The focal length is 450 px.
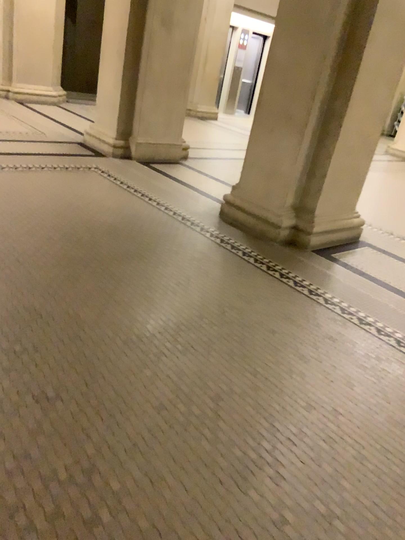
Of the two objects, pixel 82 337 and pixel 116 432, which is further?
pixel 82 337

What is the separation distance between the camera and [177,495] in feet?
4.59

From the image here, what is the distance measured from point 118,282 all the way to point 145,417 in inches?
41.3

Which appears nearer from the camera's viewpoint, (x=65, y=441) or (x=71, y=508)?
(x=71, y=508)

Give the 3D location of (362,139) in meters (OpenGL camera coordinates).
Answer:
(1.33, 1.03, -3.72)

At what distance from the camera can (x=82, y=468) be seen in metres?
1.43

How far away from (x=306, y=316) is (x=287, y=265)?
0.72m

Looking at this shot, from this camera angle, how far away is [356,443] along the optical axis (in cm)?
177

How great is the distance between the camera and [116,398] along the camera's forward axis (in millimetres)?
1737

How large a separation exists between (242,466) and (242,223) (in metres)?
2.59

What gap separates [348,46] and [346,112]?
453mm

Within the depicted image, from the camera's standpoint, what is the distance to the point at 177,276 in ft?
9.22

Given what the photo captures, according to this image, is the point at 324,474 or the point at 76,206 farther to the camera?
the point at 76,206

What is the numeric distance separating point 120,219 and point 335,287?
171cm

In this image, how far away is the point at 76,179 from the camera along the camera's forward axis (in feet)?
14.1

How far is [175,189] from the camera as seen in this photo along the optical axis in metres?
4.66

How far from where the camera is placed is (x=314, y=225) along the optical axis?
3.78m

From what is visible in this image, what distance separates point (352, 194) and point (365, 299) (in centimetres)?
127

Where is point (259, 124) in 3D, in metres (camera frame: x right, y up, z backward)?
(0.48, 1.16, -3.73)

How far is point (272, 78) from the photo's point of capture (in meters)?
3.58

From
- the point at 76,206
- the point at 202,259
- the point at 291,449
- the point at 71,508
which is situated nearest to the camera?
the point at 71,508

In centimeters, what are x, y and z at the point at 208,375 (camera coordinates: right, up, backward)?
(3, -49, -198)

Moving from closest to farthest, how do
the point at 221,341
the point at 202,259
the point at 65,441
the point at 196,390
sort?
the point at 65,441, the point at 196,390, the point at 221,341, the point at 202,259
